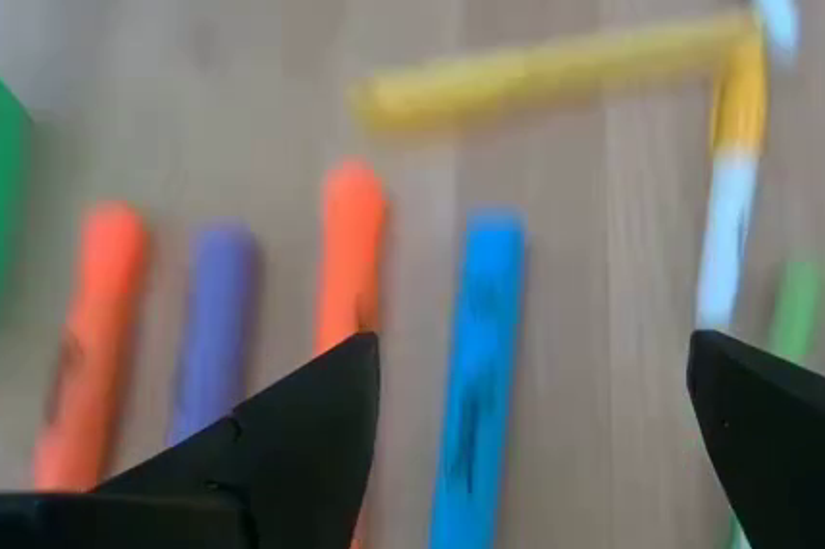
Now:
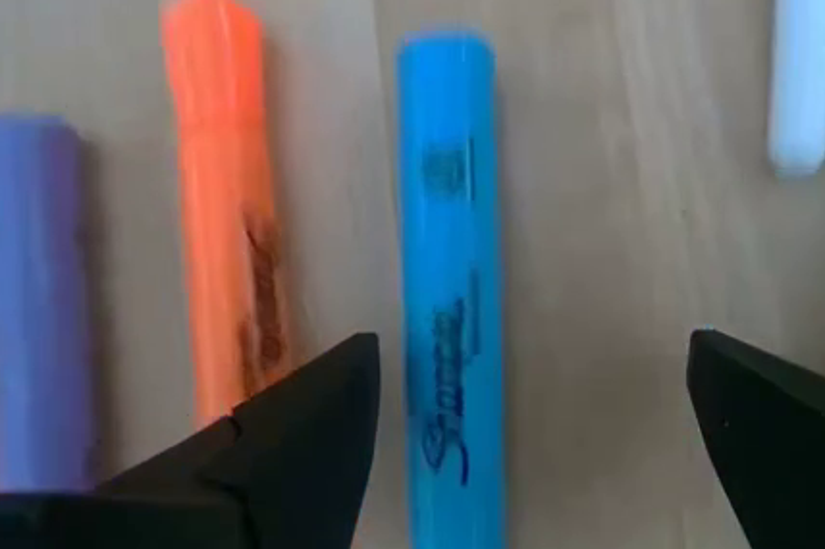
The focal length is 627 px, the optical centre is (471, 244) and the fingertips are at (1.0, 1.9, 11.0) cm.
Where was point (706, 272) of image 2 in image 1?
[649, 392]
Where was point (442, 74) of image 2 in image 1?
[492, 238]
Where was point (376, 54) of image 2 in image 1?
[452, 226]
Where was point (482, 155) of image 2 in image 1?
[510, 294]
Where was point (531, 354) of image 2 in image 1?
[526, 434]
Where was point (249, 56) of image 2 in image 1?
[374, 212]
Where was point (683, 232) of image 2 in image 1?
[636, 365]
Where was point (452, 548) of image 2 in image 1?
out of view
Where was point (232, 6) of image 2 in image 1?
[368, 177]
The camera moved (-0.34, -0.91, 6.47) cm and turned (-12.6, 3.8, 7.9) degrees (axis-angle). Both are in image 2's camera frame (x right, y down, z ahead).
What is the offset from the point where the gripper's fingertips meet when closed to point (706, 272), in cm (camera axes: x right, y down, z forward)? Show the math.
Same point in image 1: (649, 392)
Lens distortion: small
Corrected for the turn = (649, 392) rotated by (12.6, -3.8, -7.9) degrees = (610, 229)
Parallax in x = 610 − 706 = -96 px
Pixels from centre = 610 − 471 = 139 px
Depth = (focal length × move right − pixels from centre × move ahead) ÷ parallax = (627 × (-0.34) − 139 × 6.47) ÷ (-96) = (-213.18 − 899.33) ÷ (-96) = -1112.51 ÷ (-96) = 11.6 cm
Right of the camera = (x − centre x) × depth ÷ focal length = (706 − 471) × 11.6 ÷ 627 = 4.3 cm
Down from the camera = (y − centre y) × depth ÷ focal length = (272 − 244) × 11.6 ÷ 627 = 0.5 cm
Offset = (right, down, depth) − fingertips = (4.3, 0.5, 11.6) − (1.0, 1.9, 11.0) = (3.3, -1.4, 0.6) cm
Between the fingers? maybe
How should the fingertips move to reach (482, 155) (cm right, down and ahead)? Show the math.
Same point in image 1: (510, 294)
Lens distortion: small
Corrected for the turn = (510, 294) rotated by (12.6, -3.8, -7.9) degrees = (465, 153)
Parallax in x = 465 − 482 = -17 px
Pixels from centre = 465 − 471 = -6 px
Depth = (focal length × move right − pixels from centre × move ahead) ÷ parallax = (627 × (-0.34) − (-6) × 6.47) ÷ (-17) = (-213.18 − (-38.82)) ÷ (-17) = -174.36 ÷ (-17) = 10.3 cm
Right of the camera = (x − centre x) × depth ÷ focal length = (482 − 471) × 10.3 ÷ 627 = 0.2 cm
Down from the camera = (y − centre y) × depth ÷ focal length = (155 − 244) × 10.3 ÷ 627 = -1.5 cm
Offset = (right, down, depth) − fingertips = (0.2, -1.5, 10.3) − (1.0, 1.9, 11.0) = (-0.8, -3.4, -0.7) cm
Between the fingers? no
